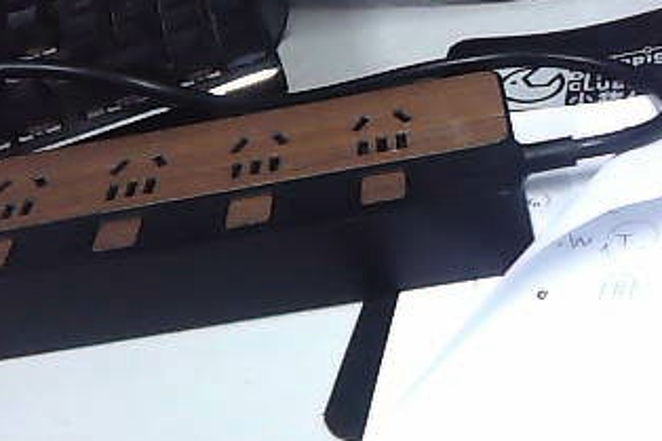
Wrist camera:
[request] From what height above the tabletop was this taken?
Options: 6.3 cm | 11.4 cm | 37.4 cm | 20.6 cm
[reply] 20.6 cm
